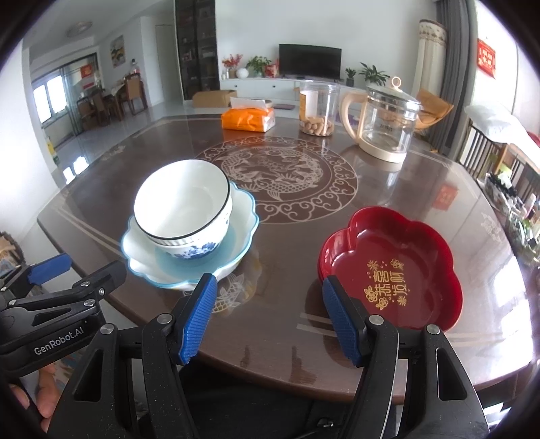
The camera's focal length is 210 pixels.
the glossy brown table at [290, 338] distance to camera: 19.1 centimeters
Distance (the spot at [355, 190], the glossy brown table at [290, 338]): 28.8 centimeters
the spot at [283, 149] camera range: 47.7 centimeters
